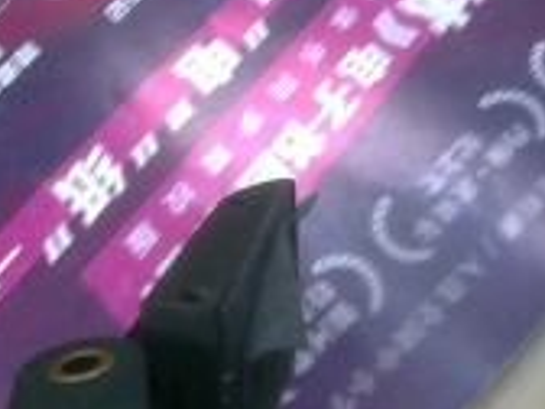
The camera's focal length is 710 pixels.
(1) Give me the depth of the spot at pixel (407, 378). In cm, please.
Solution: 11.6 cm, roughly.
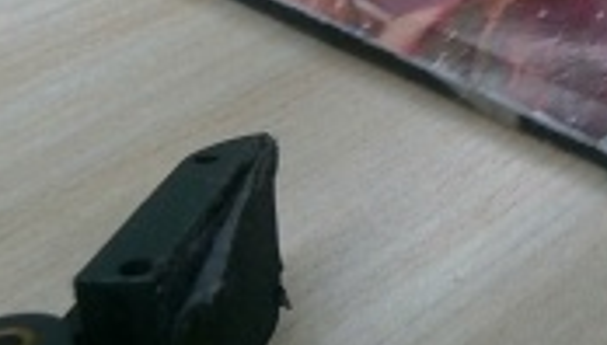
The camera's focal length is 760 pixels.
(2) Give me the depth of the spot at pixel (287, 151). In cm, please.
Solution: 12.6 cm, roughly.
